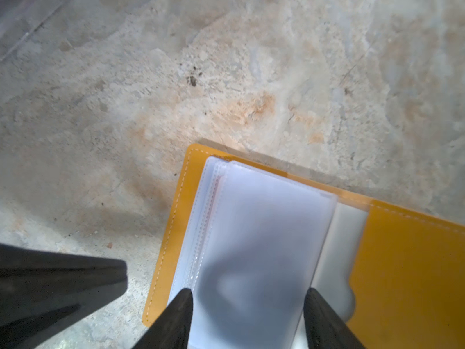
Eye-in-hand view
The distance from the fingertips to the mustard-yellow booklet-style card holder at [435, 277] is 102 mm.
